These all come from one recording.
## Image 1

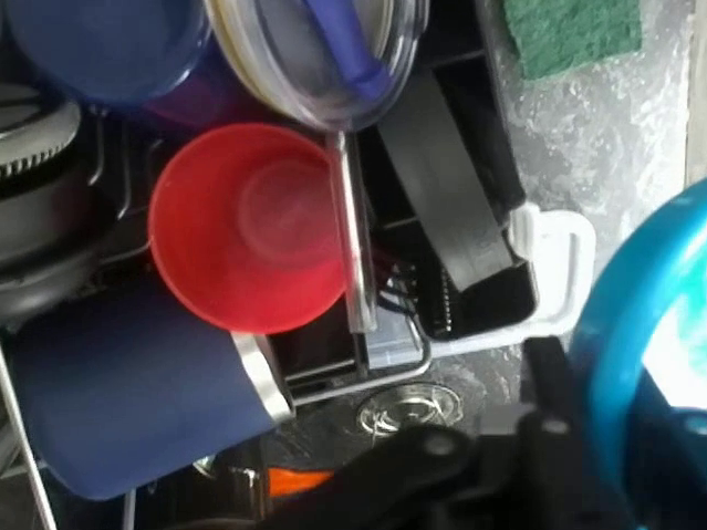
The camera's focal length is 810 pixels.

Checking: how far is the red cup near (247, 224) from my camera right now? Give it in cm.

37.1cm.

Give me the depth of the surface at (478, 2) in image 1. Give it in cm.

26.3cm.

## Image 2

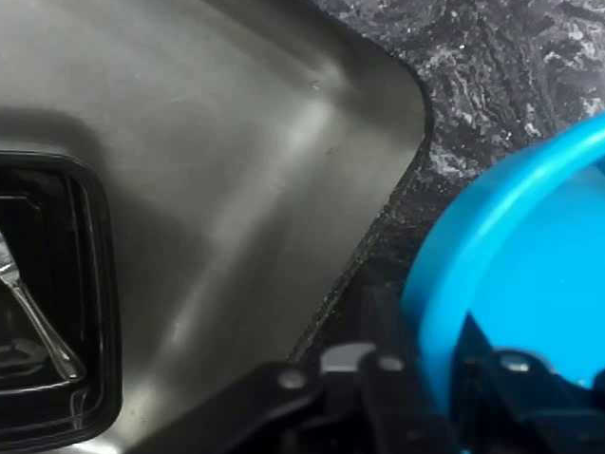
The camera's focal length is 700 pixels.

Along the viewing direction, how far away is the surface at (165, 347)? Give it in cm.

54.8cm.

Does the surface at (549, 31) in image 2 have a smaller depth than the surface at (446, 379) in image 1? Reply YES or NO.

YES.

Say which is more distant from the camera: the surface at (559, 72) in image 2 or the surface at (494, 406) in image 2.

The surface at (559, 72) in image 2.

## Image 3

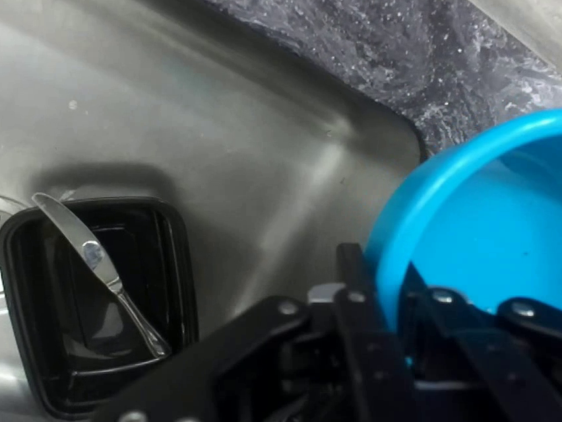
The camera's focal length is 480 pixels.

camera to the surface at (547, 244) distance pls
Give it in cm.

17.9cm.

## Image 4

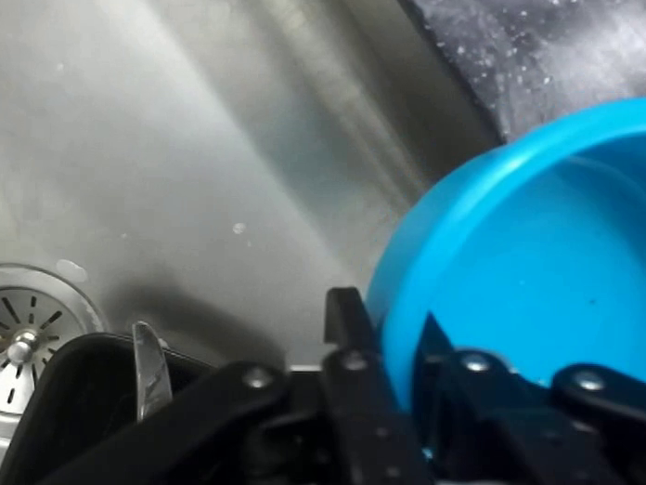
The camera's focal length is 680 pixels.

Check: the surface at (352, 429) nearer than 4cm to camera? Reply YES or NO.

NO.

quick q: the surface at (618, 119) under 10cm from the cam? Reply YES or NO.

NO.

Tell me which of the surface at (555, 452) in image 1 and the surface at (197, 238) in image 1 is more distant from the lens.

The surface at (197, 238) in image 1.

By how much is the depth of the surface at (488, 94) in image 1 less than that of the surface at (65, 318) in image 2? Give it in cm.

23.7cm.

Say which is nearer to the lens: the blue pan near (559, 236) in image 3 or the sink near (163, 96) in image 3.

The blue pan.

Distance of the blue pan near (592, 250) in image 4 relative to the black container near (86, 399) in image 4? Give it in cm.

28.8cm.

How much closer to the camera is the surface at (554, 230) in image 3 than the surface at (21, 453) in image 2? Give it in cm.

33.3cm.

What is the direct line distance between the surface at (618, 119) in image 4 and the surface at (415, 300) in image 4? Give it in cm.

5.6cm.

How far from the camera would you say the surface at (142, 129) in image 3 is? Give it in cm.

42.6cm.

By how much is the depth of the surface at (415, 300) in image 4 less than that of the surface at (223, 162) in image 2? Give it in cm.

36.2cm.

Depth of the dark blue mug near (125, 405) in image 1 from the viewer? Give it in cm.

33.6cm.

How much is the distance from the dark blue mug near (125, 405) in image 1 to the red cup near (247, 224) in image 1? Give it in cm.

9.3cm.

